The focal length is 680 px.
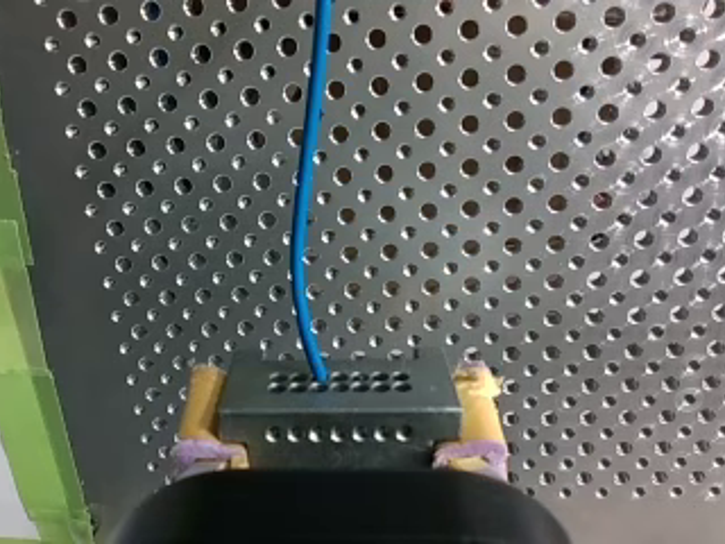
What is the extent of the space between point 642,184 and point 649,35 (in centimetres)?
6.6

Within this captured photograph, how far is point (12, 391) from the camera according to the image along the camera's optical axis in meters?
0.377

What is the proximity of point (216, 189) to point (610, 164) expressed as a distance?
18.0 centimetres

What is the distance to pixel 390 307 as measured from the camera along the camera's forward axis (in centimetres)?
35.0

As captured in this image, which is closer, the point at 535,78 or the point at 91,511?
the point at 535,78

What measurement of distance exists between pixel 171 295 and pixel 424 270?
13.3cm

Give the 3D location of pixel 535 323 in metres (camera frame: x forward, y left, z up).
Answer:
(0.348, -0.087, -0.026)

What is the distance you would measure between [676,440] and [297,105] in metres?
0.262

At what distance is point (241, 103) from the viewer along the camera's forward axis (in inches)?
11.94

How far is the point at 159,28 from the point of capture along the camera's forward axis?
11.63 inches

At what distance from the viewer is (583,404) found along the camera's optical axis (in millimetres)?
363

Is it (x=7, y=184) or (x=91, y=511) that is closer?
(x=7, y=184)

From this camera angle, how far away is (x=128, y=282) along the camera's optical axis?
0.348 meters

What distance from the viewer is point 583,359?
0.353 metres

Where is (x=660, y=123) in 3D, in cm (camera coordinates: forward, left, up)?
(29.8, -12.6, 6.3)

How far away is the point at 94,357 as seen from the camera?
0.369 metres

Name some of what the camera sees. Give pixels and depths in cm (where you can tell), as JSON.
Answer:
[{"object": "connector", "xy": [336, 413]}, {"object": "perforated table", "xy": [585, 227], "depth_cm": 32.5}]
